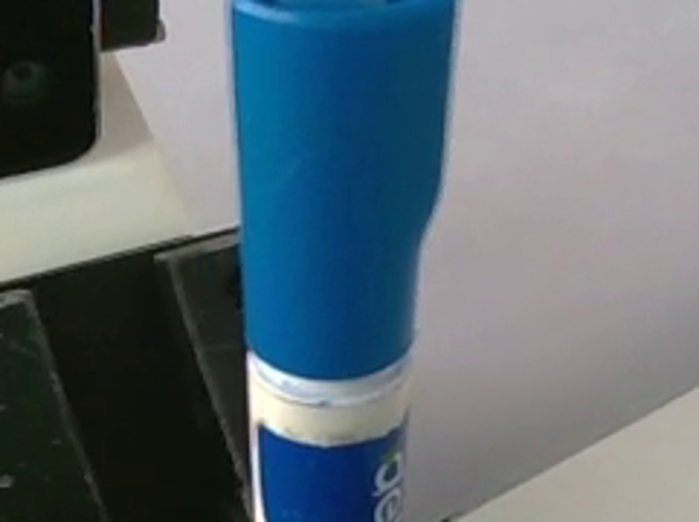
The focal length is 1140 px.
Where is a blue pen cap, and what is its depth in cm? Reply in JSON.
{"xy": [343, 42], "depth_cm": 7.9}
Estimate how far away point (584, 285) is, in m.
0.809
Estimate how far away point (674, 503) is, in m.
0.700
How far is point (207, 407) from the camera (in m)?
0.180
